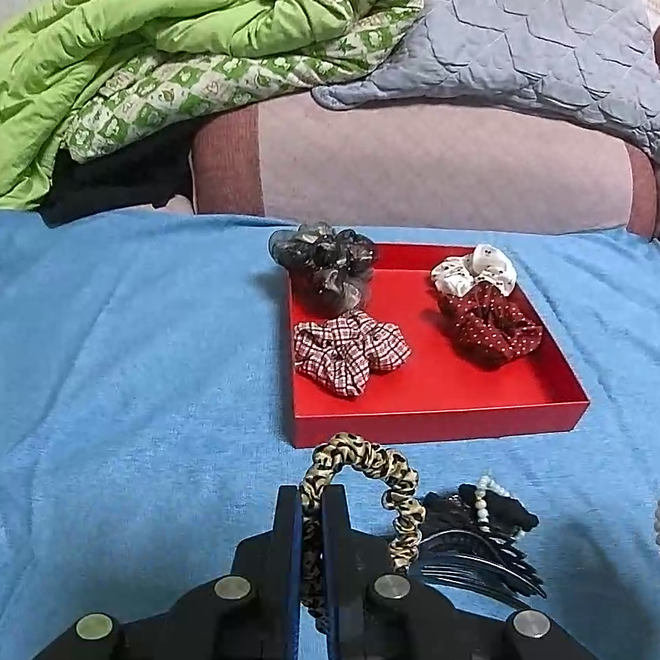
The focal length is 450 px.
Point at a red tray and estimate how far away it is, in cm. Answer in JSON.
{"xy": [515, 407], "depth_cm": 30.2}
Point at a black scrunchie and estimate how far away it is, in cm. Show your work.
Position in the image: (330, 266)
Opposite edges: (271, 256), (369, 279)
Size in the image = √((369 - 271)² + (279 - 256)²) = 101 px
True size ≈ 9.5 cm
Distance = focal length · true size / size in the image = 450 · 9.5 / 101 = 42.3 cm
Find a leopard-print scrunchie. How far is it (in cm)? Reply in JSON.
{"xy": [382, 463], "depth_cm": 12.9}
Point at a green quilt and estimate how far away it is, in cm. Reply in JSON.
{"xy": [160, 30], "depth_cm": 45.5}
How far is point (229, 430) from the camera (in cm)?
32.2
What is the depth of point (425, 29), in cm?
45.3
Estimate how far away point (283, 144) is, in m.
0.537
